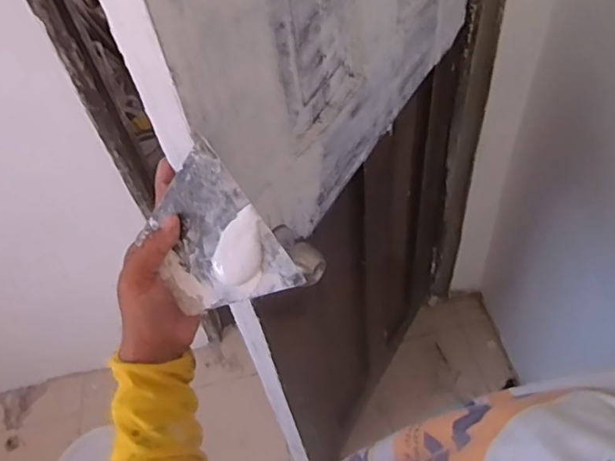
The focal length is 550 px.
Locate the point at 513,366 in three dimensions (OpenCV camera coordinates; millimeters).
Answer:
(668, 440, 1776)

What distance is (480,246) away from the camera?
196.9cm

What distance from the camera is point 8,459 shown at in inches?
71.48

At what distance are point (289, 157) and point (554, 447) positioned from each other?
17.90 inches

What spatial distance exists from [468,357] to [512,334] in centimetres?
18.4

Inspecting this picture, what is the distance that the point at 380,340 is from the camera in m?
1.584

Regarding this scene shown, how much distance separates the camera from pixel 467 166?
142.6 centimetres

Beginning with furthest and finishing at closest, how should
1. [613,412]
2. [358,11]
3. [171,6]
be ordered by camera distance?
1. [358,11]
2. [171,6]
3. [613,412]

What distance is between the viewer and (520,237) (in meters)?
1.499

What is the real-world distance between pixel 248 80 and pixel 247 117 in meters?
0.036

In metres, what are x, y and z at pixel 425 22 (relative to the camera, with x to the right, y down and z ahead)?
(0.190, -0.336, 0.884)

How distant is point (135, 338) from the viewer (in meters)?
0.450

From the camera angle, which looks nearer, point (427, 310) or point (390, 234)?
point (390, 234)

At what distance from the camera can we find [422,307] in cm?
195.8

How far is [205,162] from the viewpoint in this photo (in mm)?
458

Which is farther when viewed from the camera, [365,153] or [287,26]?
[365,153]

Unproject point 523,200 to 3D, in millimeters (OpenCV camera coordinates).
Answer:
(568, -79, 1433)

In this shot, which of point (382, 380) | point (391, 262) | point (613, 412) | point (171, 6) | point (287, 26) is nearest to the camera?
point (613, 412)

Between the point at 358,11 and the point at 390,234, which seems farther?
the point at 390,234

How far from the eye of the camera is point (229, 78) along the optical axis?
0.469 meters

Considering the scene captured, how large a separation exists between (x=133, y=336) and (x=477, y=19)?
90.5cm

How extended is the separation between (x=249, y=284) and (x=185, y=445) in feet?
0.477

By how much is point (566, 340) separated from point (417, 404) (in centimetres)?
50.3
